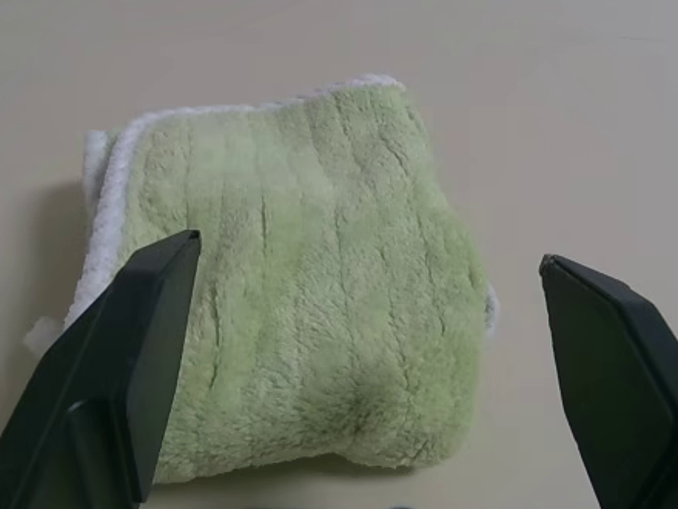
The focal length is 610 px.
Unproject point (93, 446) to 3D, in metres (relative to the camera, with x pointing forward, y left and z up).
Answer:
(0.080, 0.032, -0.025)

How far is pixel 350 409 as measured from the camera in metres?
0.165

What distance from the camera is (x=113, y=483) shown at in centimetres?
8.6

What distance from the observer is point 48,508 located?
0.228 ft

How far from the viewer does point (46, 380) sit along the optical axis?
0.258ft

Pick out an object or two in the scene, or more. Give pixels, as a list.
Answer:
- folded green cloth (293, 276)

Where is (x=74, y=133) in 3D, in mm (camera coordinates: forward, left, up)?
(322, 143, 65)

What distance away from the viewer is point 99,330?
8.7cm

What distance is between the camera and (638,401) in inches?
3.54

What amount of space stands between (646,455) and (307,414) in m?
0.093

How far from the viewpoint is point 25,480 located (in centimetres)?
6.6

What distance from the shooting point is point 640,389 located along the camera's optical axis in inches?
3.52
